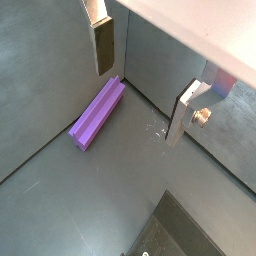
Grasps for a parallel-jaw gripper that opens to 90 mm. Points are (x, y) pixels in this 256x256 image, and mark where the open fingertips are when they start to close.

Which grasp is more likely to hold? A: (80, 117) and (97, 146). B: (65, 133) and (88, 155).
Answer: A

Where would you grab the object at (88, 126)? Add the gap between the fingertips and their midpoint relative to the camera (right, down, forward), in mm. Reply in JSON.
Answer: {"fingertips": [[84, 109], [115, 120]], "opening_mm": 77, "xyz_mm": [-57, -25, 356]}

